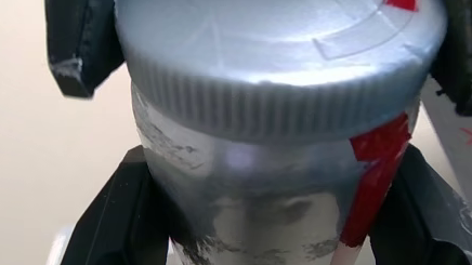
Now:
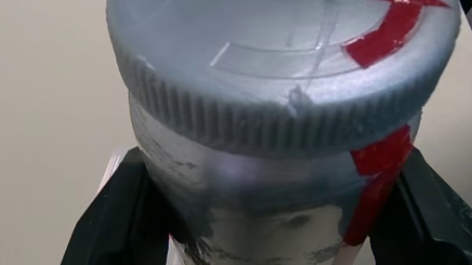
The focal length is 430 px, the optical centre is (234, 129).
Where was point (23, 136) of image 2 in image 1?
out of view
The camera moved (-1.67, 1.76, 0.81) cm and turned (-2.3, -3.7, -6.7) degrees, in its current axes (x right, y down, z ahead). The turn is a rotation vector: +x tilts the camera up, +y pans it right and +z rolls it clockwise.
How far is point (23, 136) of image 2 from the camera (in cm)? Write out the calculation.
Match in image 1: out of view, so can't triangulate
Depth ≈ 31.4 cm
